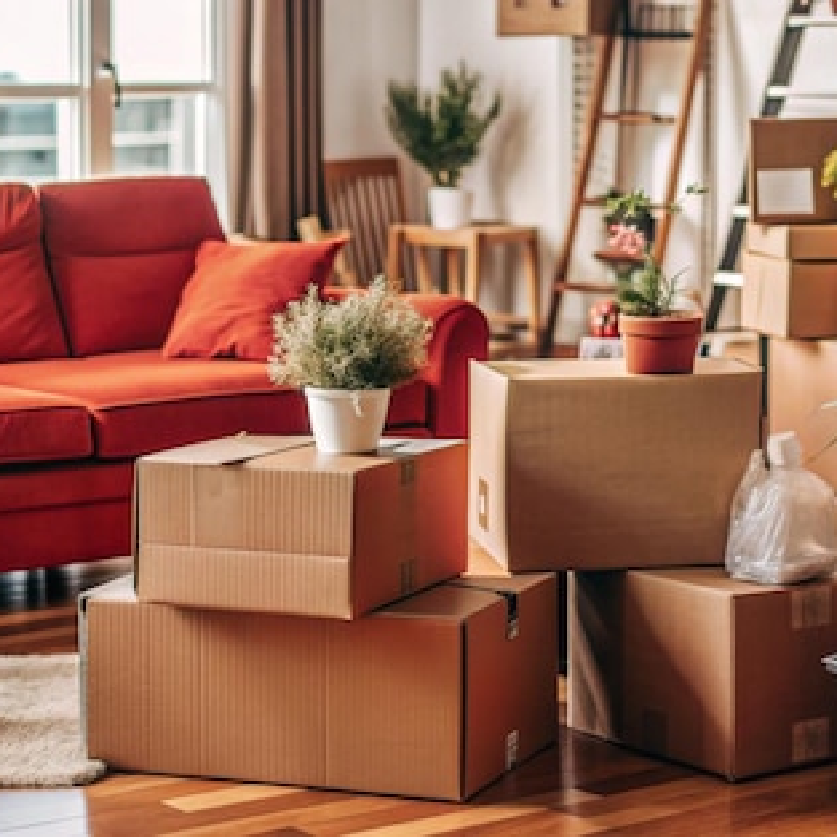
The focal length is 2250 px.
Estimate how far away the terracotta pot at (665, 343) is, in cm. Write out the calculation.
Opposite edges: (620, 333), (703, 333)
True size: about 14.1 cm
Size in the image = 703 - 620 = 83 px
Depth = focal length * true size / size in the image = 2250 * 14.1 / 83 = 382.2 cm
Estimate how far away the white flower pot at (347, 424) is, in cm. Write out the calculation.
Opposite edges: (303, 394), (391, 394)
True size: about 14.2 cm
Size in the image = 391 - 303 = 88 px
Depth = focal length * true size / size in the image = 2250 * 14.2 / 88 = 363.1 cm
